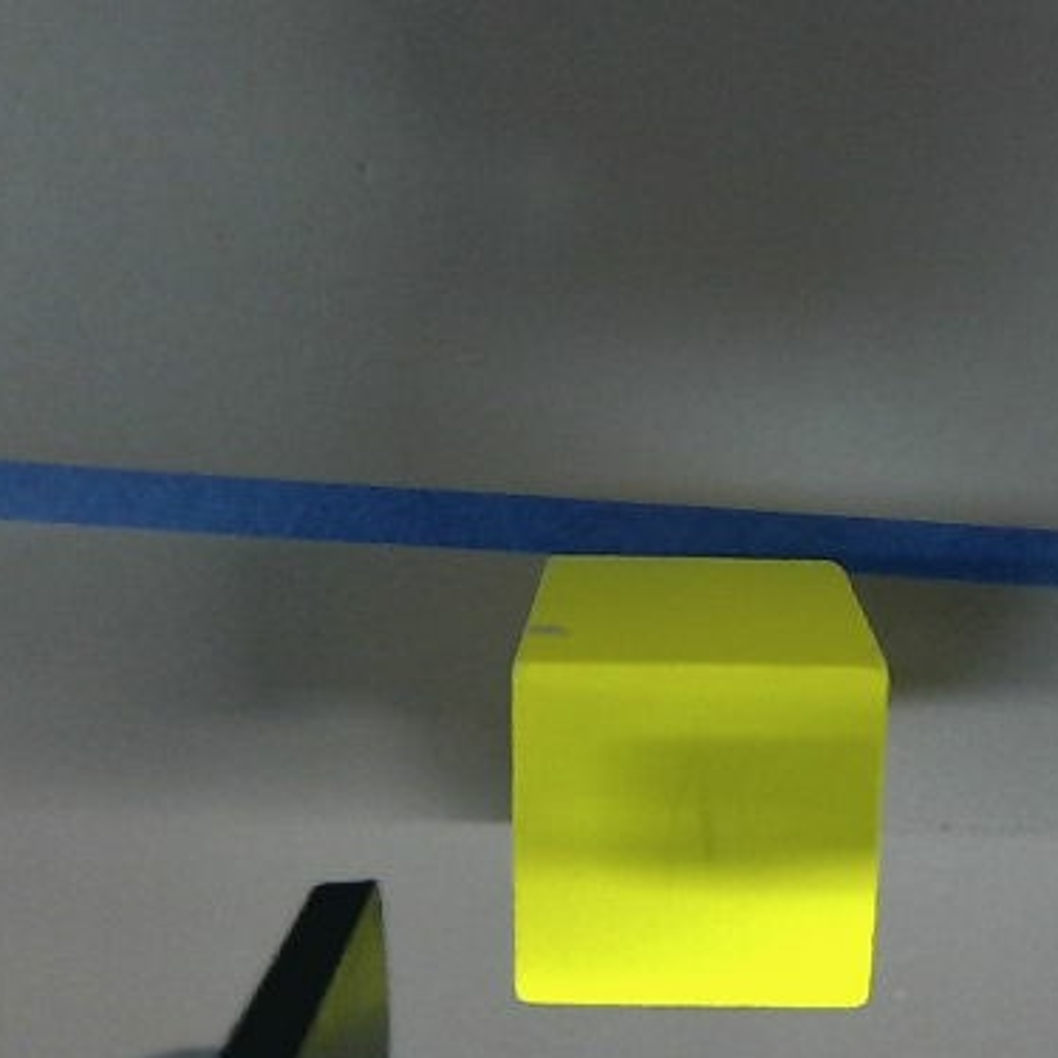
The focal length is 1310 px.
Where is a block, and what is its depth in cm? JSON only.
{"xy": [700, 700], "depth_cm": 15.9}
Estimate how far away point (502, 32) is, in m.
0.197
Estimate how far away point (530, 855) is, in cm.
16.1
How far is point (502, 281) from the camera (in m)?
0.204
